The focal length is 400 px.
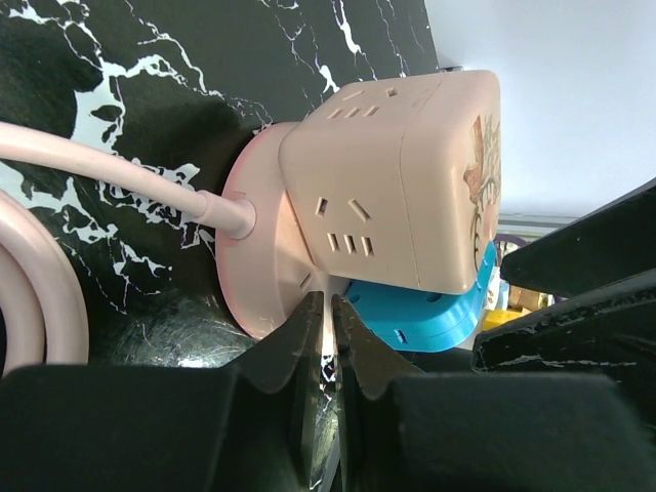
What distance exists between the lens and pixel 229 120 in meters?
0.15

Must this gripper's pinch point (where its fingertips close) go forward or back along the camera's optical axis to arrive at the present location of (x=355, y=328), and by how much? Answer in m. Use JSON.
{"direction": "back", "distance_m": 0.043}

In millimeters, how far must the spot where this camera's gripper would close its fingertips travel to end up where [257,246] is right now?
34

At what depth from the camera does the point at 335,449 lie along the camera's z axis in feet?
0.90

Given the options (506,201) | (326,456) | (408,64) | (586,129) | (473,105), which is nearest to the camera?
(473,105)

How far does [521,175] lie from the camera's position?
542 mm

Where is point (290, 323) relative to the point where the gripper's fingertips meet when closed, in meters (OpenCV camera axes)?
(-0.009, 0.001, -0.040)

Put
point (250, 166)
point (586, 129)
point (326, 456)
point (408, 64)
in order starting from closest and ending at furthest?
point (250, 166), point (326, 456), point (408, 64), point (586, 129)

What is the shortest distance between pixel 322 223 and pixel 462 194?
1.79 inches

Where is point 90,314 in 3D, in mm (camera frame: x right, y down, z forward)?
(-67, 18, 111)

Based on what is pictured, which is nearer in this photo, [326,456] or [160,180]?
[160,180]

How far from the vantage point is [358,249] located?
130 millimetres

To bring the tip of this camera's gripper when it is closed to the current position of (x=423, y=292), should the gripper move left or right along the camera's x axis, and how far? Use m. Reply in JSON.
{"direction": "right", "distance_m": 0.036}

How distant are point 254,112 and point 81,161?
0.260 feet

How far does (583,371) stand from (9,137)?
0.474ft

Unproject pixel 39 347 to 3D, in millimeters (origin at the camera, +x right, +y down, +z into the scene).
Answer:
(-69, 23, 94)

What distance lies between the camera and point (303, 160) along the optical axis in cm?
11.8

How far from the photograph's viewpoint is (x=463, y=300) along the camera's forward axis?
0.448 ft

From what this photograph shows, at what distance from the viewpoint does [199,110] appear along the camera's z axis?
135 mm

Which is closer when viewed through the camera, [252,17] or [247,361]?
[247,361]

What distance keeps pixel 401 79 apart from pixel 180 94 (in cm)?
7.3

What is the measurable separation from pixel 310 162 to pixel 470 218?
0.05 metres

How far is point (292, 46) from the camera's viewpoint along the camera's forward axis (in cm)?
17.5

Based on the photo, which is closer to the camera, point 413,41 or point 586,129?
point 413,41

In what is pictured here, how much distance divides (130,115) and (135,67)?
0.01m

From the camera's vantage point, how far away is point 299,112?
0.18 m

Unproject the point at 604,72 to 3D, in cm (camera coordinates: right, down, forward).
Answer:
(25.9, -16.8, 37.3)
